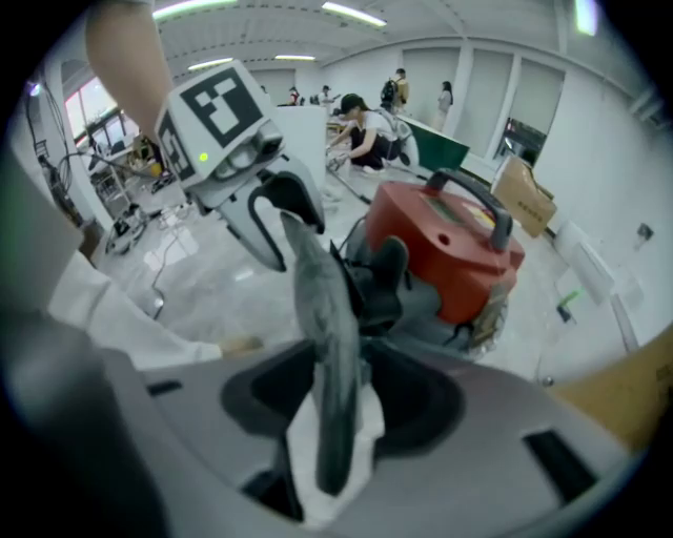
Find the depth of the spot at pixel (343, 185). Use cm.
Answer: 121.7 cm.
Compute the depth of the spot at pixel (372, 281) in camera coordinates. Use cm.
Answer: 13.9 cm.
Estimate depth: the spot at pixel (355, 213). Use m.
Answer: 0.941 m.
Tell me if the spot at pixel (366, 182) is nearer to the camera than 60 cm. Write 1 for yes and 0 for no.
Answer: 0
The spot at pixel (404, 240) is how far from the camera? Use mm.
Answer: 139 mm.
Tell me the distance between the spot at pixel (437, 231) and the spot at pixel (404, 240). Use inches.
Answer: 1.2 in.
